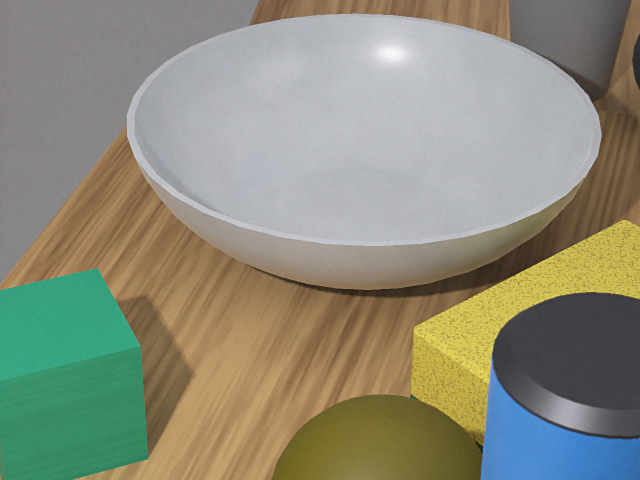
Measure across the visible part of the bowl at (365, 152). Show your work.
Actual size ≈ 18.0 cm
Edge pixels: (133, 152), (597, 152)
Apparent size = 597 - 133 = 464 px
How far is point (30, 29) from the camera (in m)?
2.23
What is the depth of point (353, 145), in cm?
69.3
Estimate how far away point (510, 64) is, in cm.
67.8
